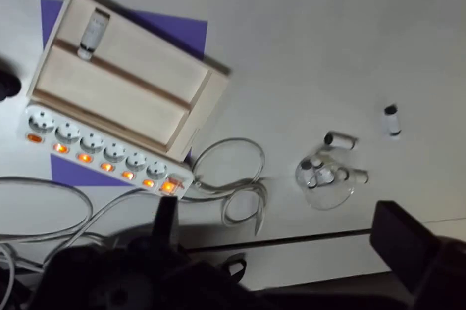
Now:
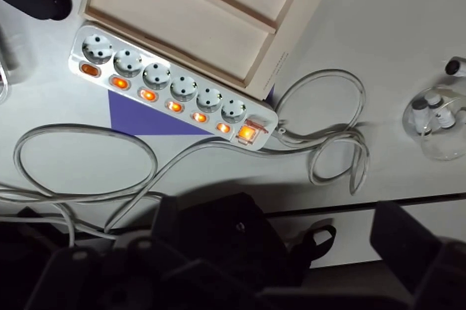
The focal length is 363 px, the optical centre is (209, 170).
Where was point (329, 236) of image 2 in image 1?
[241, 267]
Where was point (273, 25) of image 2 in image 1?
[188, 107]
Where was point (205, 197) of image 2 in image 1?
[135, 236]
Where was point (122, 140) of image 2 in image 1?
[61, 191]
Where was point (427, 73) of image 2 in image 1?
[311, 142]
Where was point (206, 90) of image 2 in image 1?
[134, 154]
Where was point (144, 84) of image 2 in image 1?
[81, 149]
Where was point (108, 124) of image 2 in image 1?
[49, 177]
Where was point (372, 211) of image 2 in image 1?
[276, 246]
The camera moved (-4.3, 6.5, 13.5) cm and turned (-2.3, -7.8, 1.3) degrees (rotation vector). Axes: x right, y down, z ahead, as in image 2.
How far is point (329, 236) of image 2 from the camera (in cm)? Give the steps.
Same point in image 1: (241, 267)
Lens distortion: small
Corrected for the turn = (241, 267) rotated by (2.3, 7.8, -1.3) degrees = (293, 252)
Parallax in x = 293 - 329 = -36 px
Pixels from centre = 293 - 209 = 84 px
Depth = (focal length * move right - pixels from centre * move ahead) / parallax = (363 * (-4.3) - 84 * 13.5) / (-36) = (-1560.9 - 1134) / (-36) = -2694.9 / (-36) = 74.9 cm
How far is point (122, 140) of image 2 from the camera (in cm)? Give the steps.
Same point in image 1: (61, 191)
Lens distortion: small
Corrected for the turn = (61, 191) rotated by (2.3, 7.8, -1.3) degrees = (116, 178)
Parallax in y = 178 - 140 = 38 px
Pixels from centre = 178 - 170 = 8 px
Depth = (focal length * move down - pixels from centre * move ahead) / parallax = (363 * 6.5 - 8 * 13.5) / 38 = (2359.5 - 108) / 38 = 2251.5 / 38 = 59.2 cm
